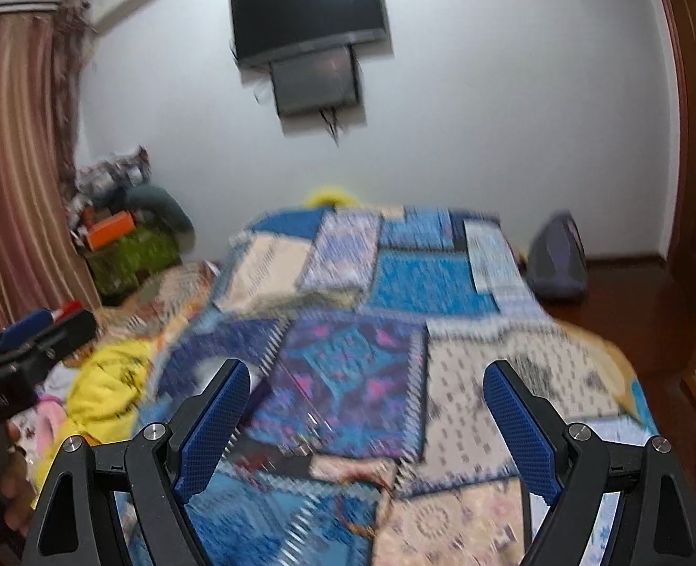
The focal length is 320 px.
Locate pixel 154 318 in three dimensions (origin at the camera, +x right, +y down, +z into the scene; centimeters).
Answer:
(-68.2, 12.4, 98.8)

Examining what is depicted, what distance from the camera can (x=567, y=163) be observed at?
4.196 feet

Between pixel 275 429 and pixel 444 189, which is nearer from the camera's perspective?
pixel 275 429

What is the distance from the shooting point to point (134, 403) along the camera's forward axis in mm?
500

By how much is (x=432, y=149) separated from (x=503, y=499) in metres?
1.47

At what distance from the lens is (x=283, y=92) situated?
1.29 m

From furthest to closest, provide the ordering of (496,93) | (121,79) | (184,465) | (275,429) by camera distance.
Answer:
(121,79) > (496,93) > (275,429) > (184,465)

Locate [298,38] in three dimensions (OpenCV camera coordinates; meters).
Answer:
(-0.239, -1.112, 1.156)

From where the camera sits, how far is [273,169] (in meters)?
1.56

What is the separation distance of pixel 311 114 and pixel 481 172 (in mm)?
865

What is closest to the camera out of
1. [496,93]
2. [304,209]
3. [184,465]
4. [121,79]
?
[184,465]

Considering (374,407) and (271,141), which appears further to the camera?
(271,141)

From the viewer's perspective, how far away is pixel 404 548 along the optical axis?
0.20 meters

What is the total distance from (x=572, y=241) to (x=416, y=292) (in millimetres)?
1125

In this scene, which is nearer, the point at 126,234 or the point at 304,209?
the point at 304,209

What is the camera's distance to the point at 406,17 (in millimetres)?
1097

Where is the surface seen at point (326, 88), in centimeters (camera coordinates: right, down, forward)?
(-10.7, -86.7, 126.4)

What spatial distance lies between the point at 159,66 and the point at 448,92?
1613 mm

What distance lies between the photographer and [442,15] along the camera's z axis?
1061mm

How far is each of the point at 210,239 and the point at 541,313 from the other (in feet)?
5.83

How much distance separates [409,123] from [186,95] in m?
1.22

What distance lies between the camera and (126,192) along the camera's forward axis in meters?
1.39

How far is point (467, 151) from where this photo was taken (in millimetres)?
1367
